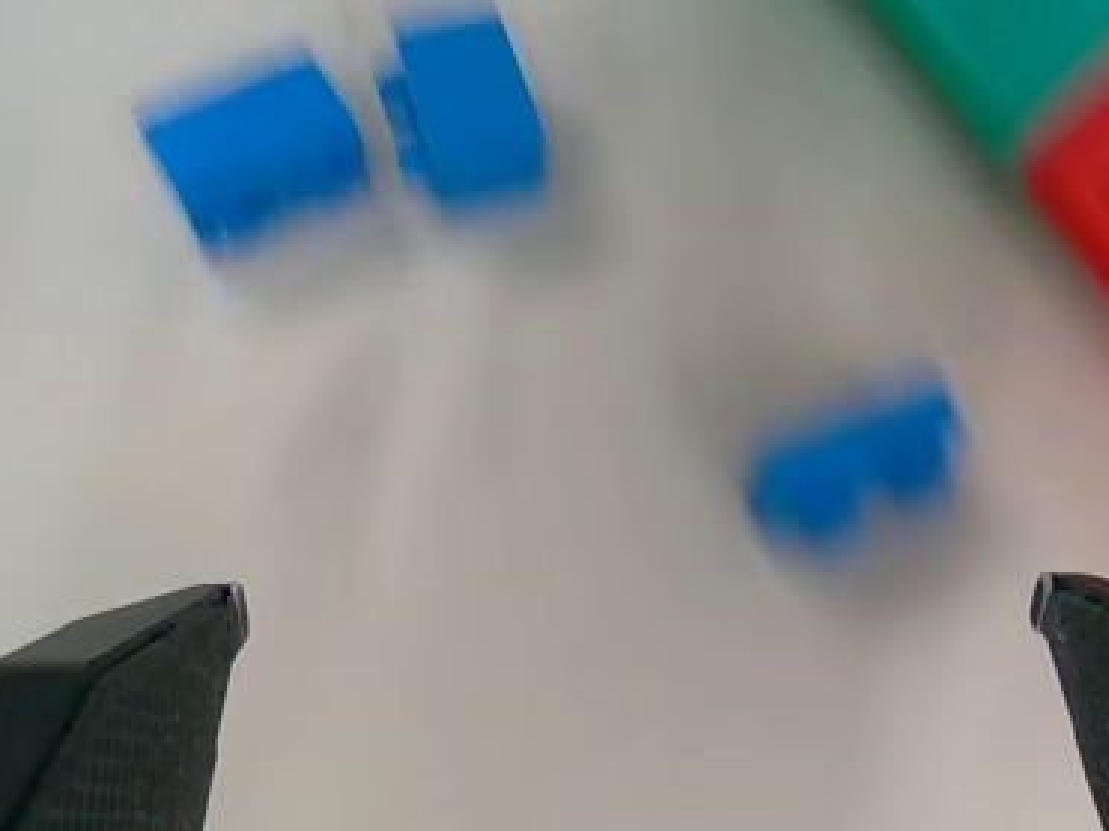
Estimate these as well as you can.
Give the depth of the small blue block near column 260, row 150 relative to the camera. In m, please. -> 0.200 metres
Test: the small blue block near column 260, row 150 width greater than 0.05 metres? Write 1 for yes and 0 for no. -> 0
